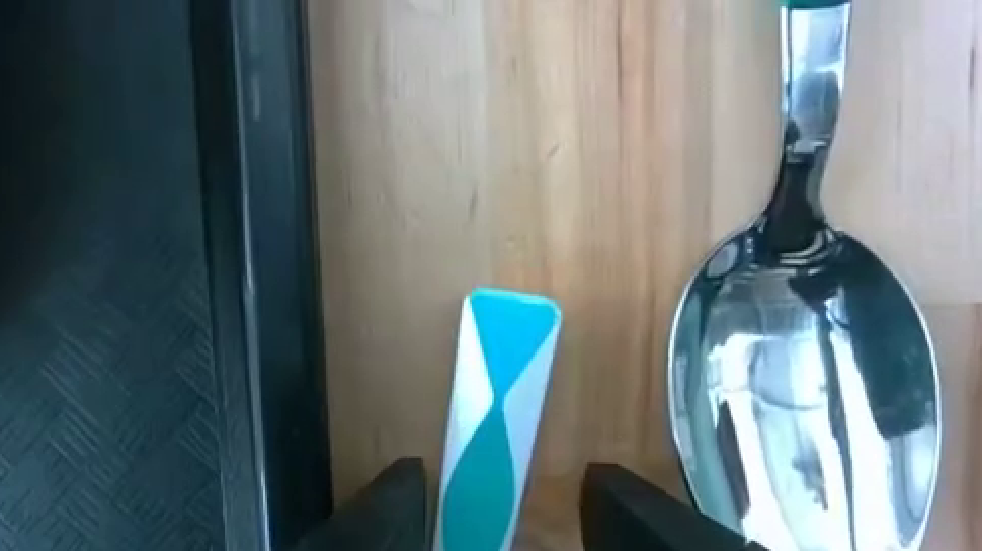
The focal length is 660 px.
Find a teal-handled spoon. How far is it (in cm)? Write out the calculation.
Location: (806, 424)
Endpoints: (681, 300), (914, 300)
Span in pixels = 914 - 681 = 233 px
Physical span: about 3.3 cm
Depth = focal length * physical span / span in pixels = 660 * 3.3 / 233 = 9.3 cm
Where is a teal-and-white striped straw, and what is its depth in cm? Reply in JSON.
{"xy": [488, 487], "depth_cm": 10.1}
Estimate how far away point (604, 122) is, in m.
0.097
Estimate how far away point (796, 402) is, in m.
0.097
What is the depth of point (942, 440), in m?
0.101
